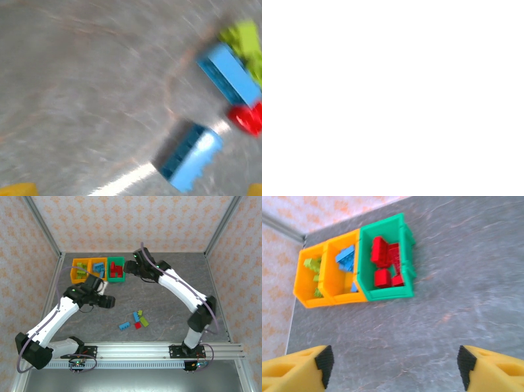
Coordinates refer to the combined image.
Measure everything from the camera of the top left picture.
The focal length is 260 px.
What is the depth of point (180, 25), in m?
0.262
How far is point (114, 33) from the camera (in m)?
0.248
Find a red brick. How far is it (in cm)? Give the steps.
Location: (250, 118)
Edges: (241, 127), (261, 102)
Span in the image = √((261 - 241)² + (127 - 102)²) = 32 px
Actual span ≈ 3.3 cm
Distance from the camera = focal length · actual span / span in the image = 260 · 3.3 / 32 = 26.8 cm
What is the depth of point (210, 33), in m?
0.270
